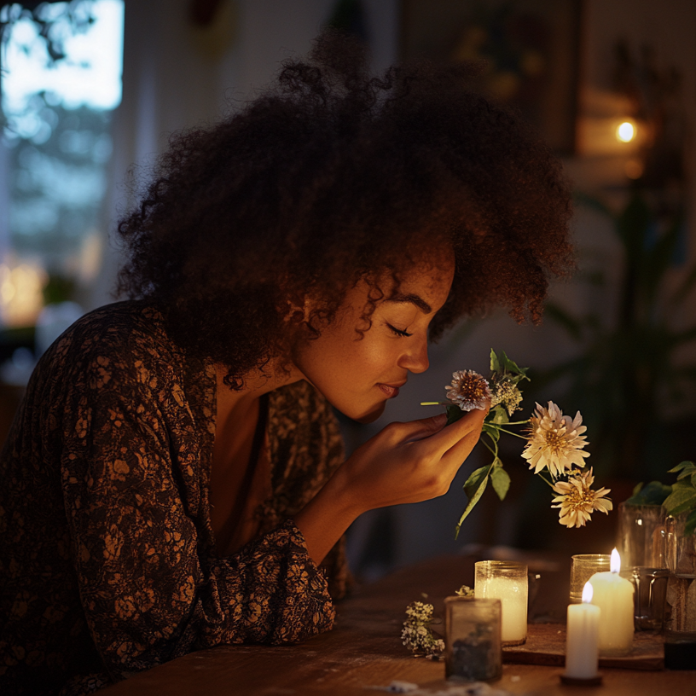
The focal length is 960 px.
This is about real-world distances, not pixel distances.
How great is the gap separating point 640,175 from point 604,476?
4.40 feet

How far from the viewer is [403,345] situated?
1.37m

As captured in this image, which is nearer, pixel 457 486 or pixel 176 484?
pixel 176 484

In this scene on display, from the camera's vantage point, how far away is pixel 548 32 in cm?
430

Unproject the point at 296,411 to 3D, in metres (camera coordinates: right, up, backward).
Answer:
(-0.09, -0.11, -1.71)

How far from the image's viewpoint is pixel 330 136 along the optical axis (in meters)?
1.31

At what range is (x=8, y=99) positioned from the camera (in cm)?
476

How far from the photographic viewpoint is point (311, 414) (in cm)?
174

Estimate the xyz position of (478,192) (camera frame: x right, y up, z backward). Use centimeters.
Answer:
(18, 22, -135)

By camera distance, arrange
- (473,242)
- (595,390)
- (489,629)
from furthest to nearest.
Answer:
1. (595,390)
2. (473,242)
3. (489,629)

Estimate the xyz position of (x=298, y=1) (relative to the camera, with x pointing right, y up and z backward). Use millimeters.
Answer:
(-234, 1626, -4579)

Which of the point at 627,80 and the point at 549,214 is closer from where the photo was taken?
the point at 549,214

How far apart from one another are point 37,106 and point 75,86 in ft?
0.72

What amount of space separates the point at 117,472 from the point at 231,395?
0.40 m

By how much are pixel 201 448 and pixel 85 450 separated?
222mm

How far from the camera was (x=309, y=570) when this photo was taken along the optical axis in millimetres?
1212

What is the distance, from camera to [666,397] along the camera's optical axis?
13.1ft

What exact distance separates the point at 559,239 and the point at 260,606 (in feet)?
2.42

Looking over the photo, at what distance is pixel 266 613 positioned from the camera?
1158 mm

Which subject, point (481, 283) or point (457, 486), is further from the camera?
point (457, 486)

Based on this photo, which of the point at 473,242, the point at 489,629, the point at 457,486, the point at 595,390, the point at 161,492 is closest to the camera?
the point at 489,629

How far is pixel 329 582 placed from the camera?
1.56m

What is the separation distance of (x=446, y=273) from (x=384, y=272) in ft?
0.35
